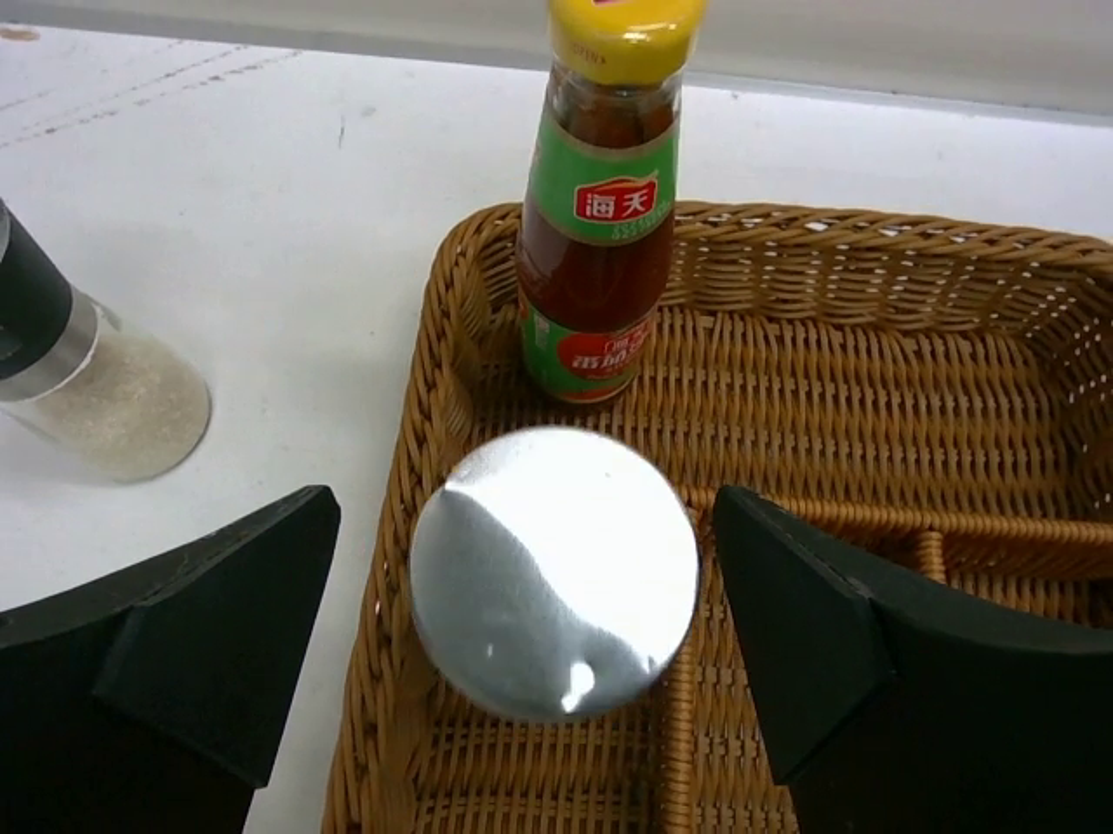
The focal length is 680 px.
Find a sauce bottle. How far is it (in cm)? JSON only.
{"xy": [597, 212], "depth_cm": 18.0}
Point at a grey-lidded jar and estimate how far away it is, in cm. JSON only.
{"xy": [87, 381], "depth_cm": 25.0}
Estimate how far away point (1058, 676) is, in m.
0.049
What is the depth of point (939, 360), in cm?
30.8
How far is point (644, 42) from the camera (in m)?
0.137
